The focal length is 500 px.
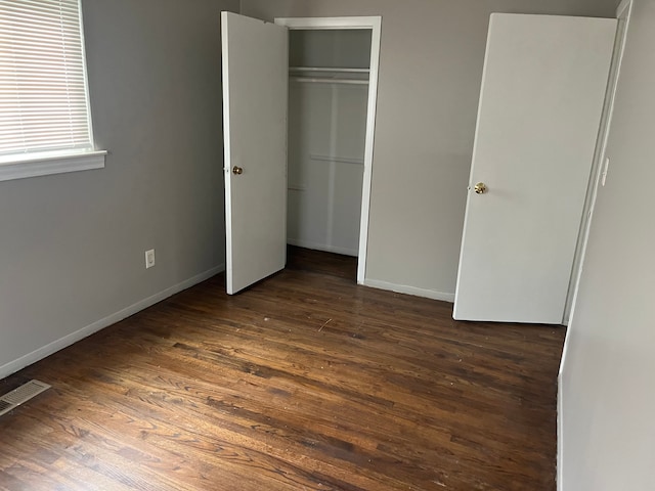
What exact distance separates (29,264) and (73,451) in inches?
39.5

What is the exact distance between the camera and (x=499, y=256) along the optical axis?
3.16 meters

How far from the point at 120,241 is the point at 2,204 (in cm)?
76

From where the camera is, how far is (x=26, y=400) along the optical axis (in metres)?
2.27

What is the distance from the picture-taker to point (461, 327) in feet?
10.5

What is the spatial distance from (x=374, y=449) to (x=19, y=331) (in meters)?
1.83

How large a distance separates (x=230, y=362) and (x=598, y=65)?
2.60 m

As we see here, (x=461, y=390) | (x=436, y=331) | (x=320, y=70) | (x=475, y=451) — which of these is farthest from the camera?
(x=320, y=70)

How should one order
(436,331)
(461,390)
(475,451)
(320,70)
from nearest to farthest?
(475,451) → (461,390) → (436,331) → (320,70)

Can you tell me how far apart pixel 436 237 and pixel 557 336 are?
3.29 ft

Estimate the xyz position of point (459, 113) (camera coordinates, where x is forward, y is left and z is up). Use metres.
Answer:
(3.29, -0.87, 0.88)

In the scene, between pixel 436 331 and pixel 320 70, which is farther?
pixel 320 70

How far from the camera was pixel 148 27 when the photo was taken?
2.96 metres

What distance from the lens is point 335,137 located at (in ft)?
14.6

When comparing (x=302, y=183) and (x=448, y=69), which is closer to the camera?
(x=448, y=69)

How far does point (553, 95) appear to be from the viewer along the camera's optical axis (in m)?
2.84

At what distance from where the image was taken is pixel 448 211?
3.46m

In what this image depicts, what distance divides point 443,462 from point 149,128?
2.50 meters

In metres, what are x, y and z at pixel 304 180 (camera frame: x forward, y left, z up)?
(4.70, 0.22, 0.61)

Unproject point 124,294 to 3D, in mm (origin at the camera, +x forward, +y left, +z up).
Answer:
(3109, 1270, -304)

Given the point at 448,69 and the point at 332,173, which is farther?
the point at 332,173

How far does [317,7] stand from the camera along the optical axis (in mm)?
3512

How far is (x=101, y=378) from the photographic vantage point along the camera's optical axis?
8.10 ft
